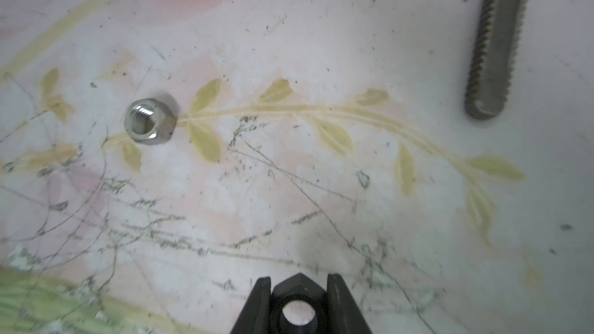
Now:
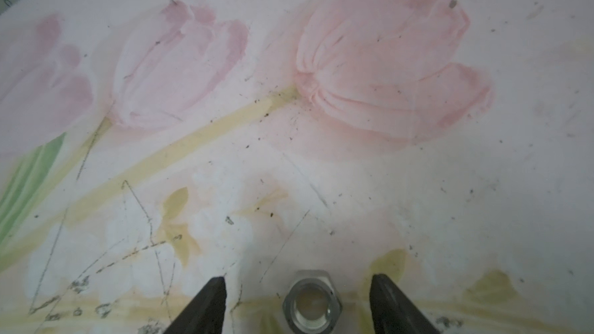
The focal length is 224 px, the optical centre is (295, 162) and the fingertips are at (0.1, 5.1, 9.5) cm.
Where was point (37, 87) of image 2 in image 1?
out of view
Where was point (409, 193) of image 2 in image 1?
[223, 37]
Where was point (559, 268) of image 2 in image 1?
[321, 68]
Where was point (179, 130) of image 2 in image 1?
[44, 23]
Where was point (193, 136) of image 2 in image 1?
[55, 26]
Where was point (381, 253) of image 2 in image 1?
[203, 84]
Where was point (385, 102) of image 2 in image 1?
out of view
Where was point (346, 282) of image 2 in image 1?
[180, 108]
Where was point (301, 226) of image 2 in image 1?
[147, 77]
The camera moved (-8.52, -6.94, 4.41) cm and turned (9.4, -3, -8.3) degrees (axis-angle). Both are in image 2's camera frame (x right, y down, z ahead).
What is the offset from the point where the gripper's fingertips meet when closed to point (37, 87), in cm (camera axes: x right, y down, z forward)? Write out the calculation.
In image 1: out of view, so can't triangulate
Depth by eye: about 16.0 cm
Right of the camera: about -18.6 cm
Down from the camera: about -5.0 cm
Offset = (right, down, depth) - fingertips = (-18.6, -5.0, 16.0) - (0.1, 5.1, 9.5) = (-18.7, -10.1, 6.5) cm
Between the fingers? no
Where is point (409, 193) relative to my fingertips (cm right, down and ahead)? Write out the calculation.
In image 1: (223, 37)
Lens distortion: small
With the camera's turn undone = (223, 37) rotated by (-9.4, 3, 8.3) degrees = (255, 75)
Disparity in x = 255 - 409 = -154 px
Pixels from centre = 255 - 295 = -40 px
Depth = (focal length * move right - pixels from centre * move ahead) / disparity = (224 * (-8.52) - (-40) * 4.41) / (-154) = (-1908.48 - (-176.4)) / (-154) = -1732.08 / (-154) = 11.2 cm
Right of the camera: about 5.7 cm
Down from the camera: about 1.4 cm
Offset = (right, down, depth) - fingertips = (5.7, 1.4, 11.2) - (0.1, 5.1, 9.5) = (5.6, -3.7, 1.7) cm
Between the fingers? no
